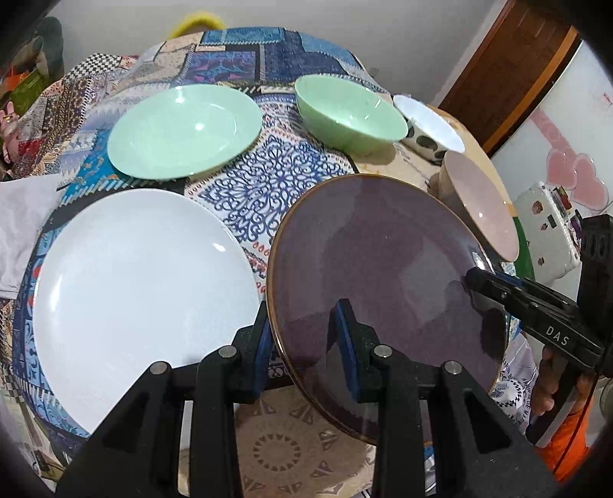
How much further away from here is the mint green plate @ (184, 130) than point (309, 330), in cm? Return JSON.

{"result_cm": 10.0}

What's the distance from my viewpoint to the white plate @ (138, 283), in cm? Return JSON.

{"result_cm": 13.2}

quick q: the patterned patchwork cloth @ (267, 184) under 9 cm from the cam? Return JSON.

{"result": false}

